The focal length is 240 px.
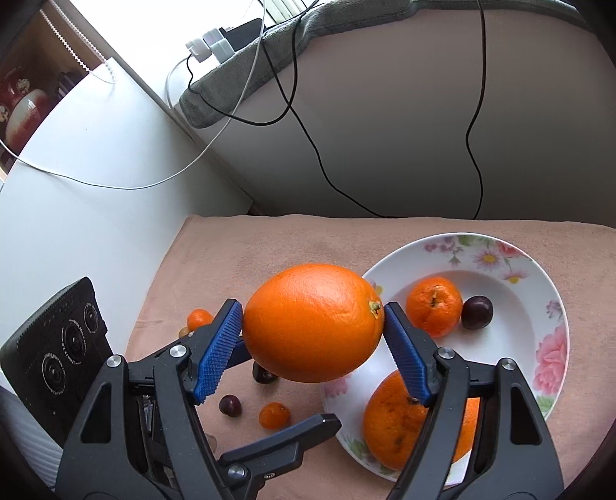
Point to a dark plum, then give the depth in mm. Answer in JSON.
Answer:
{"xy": [477, 312], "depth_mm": 123}

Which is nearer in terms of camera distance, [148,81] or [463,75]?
[463,75]

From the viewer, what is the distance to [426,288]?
0.455ft

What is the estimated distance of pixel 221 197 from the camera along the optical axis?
51.7 cm

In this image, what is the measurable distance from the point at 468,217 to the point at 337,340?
0.385 metres

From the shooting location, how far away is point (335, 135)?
316 millimetres

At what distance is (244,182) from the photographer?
528 millimetres

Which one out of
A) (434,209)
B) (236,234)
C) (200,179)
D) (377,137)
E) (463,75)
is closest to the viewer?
(463,75)

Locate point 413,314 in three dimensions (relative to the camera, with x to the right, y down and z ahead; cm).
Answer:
(6.8, 4.7, 13.9)

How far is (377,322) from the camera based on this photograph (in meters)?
0.097

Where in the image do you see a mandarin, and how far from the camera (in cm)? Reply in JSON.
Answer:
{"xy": [434, 306], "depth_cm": 12.9}

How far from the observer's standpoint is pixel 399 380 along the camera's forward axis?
0.106m

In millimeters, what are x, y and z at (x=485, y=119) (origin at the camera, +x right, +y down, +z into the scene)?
(212, -149, 197)

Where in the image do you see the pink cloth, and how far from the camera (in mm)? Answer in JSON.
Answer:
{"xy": [239, 246], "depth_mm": 313}

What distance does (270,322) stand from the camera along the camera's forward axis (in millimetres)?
94

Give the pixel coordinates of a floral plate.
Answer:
[547, 285]

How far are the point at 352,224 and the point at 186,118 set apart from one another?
0.373 metres

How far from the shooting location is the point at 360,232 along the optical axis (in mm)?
233

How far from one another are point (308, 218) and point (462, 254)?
0.177m

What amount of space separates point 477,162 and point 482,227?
151mm

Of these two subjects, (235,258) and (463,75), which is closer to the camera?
(463,75)
